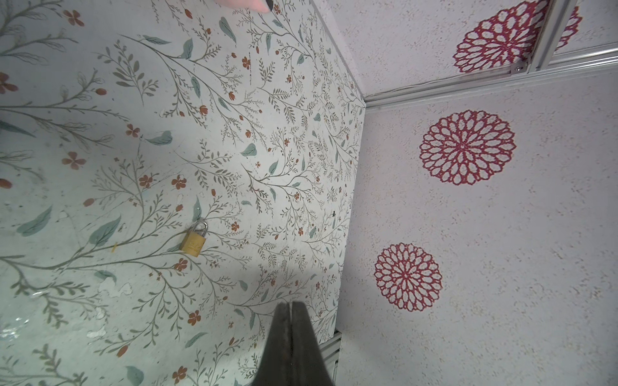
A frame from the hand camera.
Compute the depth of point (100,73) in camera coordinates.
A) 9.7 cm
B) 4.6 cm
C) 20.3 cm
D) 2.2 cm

C

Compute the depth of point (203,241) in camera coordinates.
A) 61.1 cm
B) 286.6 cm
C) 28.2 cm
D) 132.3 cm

C

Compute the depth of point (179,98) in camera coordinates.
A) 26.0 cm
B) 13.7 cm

A

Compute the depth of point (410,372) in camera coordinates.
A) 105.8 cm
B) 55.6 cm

B

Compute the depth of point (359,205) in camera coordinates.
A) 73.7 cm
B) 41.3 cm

A

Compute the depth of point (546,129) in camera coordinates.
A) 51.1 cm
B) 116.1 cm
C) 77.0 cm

A

